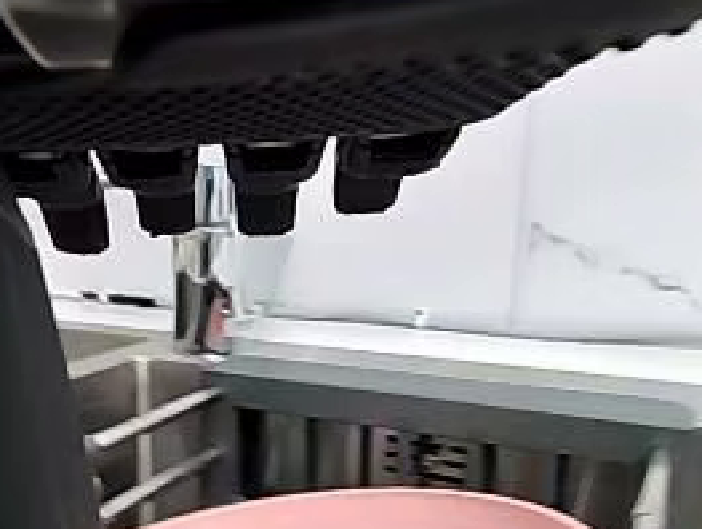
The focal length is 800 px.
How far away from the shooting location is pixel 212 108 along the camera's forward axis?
0.245 feet

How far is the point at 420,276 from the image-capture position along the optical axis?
20.25 inches

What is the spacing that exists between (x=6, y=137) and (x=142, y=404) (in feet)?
1.13

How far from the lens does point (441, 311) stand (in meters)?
0.51

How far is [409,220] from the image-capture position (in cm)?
51.6

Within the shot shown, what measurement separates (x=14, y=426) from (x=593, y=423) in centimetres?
29.0

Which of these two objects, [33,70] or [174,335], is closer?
[33,70]

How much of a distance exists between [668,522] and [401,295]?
0.781 ft

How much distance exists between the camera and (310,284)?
54.2 centimetres

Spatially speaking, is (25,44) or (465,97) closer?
(25,44)

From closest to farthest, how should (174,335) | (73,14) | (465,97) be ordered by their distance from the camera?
(73,14) < (465,97) < (174,335)

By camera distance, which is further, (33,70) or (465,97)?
(465,97)

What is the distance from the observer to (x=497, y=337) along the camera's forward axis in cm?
49.9

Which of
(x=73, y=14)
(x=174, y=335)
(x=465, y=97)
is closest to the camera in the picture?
(x=73, y=14)

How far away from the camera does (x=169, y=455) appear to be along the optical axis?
0.38 meters

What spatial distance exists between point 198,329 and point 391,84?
0.36 m

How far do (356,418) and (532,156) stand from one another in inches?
8.14

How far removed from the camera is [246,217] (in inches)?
5.67

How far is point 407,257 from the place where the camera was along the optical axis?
20.39 inches

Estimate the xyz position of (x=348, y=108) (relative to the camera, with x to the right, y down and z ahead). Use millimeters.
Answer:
(-1, -14, 78)

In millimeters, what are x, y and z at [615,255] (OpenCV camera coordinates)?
(140, -3, 474)

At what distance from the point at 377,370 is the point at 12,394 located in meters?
0.33

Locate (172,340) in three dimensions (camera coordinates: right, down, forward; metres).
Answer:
(-0.096, 0.040, 0.421)
